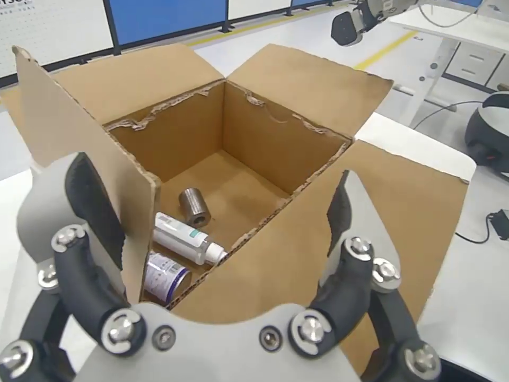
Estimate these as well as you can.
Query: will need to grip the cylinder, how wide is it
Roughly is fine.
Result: I'd estimate 42 mm.
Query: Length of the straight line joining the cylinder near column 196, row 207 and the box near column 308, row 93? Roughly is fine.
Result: ~243 mm
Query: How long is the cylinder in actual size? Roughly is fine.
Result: Maybe 64 mm.
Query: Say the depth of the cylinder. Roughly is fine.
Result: Roughly 383 mm from the viewpoint.
